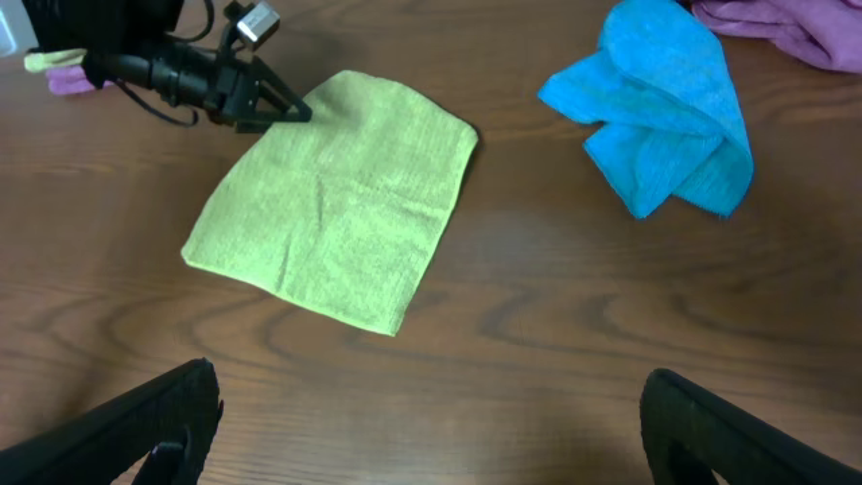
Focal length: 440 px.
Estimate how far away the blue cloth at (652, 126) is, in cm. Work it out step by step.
True size: about 16.7 cm
Edge pixels: (600, 167), (725, 69)
Size in pixels = sqrt((725 - 600)^2 + (167 - 69)^2) = 159 px
Distance from the camera = focal length * true size / size in pixels = 440 * 16.7 / 159 = 46.2 cm
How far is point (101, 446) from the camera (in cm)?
6.3
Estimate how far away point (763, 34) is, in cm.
46.6
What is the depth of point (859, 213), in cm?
38.7
